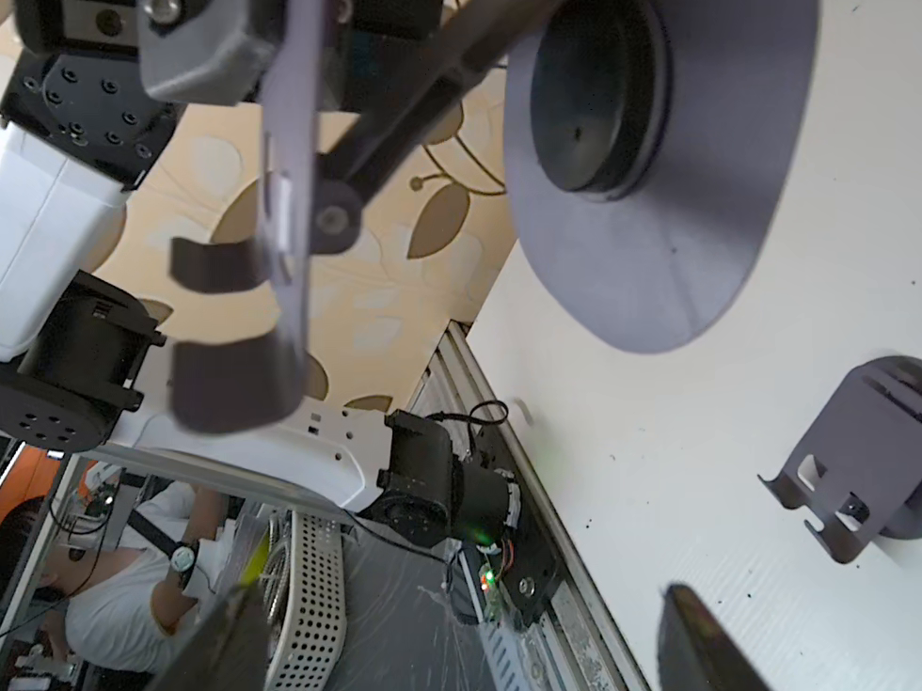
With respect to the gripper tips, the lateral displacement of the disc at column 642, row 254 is 30 millimetres right.
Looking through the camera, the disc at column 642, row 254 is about 105 millimetres away.
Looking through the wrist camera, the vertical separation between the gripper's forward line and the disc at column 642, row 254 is 43 millimetres up.
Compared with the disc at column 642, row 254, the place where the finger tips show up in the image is lower.
